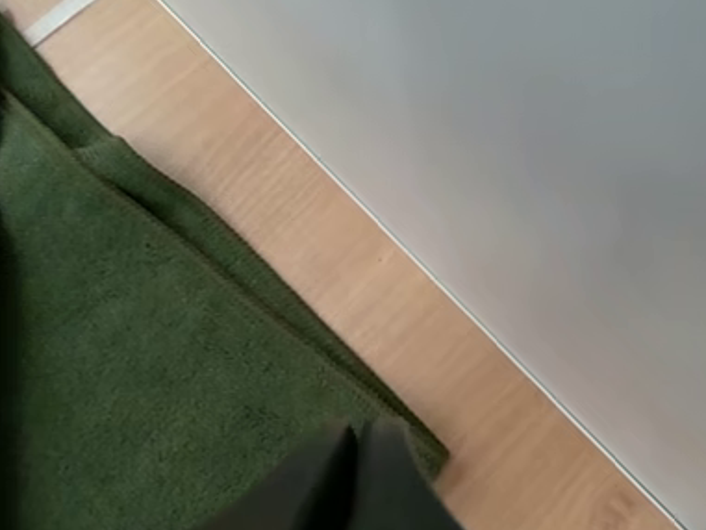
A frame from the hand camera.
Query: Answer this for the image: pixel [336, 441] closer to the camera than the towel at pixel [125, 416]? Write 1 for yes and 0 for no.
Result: 1
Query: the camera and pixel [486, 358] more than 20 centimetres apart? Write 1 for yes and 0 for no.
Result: 1
